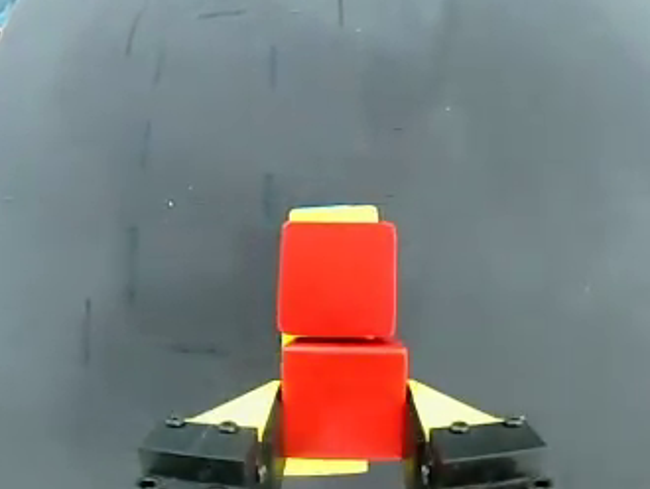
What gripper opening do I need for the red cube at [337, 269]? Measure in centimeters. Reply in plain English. A gripper closing on the red cube at [337, 269] needs an opening of about 2.7 cm.
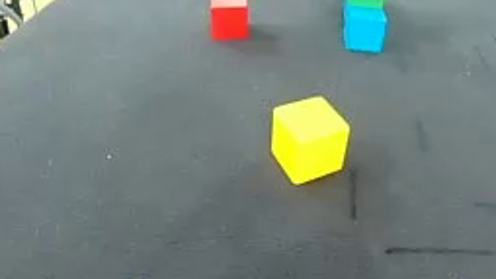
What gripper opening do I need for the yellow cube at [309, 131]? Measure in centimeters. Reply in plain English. A gripper closing on the yellow cube at [309, 131] needs an opening of about 4.4 cm.
